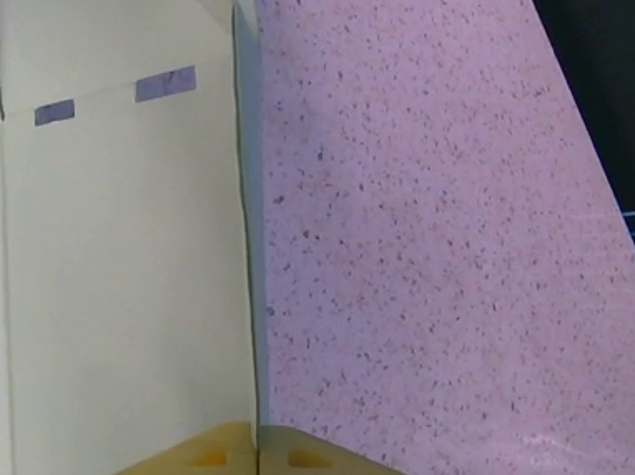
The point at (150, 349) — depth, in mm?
Its depth is about 138 mm.
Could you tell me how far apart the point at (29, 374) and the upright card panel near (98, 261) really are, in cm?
Roughly 5.0 cm in a straight line.
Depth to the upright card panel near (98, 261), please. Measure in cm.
Somewhere near 15.2 cm.
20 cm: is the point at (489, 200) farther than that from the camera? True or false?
true
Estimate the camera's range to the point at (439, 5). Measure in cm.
That's 36.1 cm.
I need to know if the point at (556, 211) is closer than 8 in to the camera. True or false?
false
